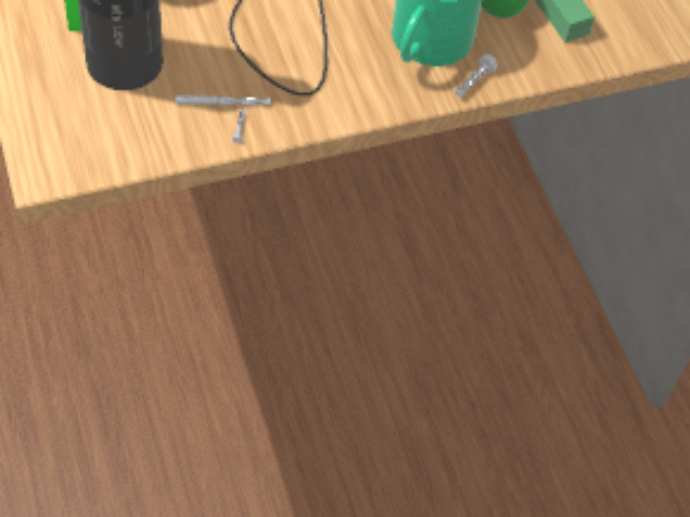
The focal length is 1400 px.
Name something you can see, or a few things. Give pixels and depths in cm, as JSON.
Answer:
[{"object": "block", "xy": [560, 3], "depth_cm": 143.2}]

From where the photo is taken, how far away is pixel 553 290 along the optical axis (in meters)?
2.309

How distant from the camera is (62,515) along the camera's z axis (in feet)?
6.713

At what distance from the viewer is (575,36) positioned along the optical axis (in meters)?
1.439

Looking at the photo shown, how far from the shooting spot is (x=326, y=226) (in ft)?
7.705
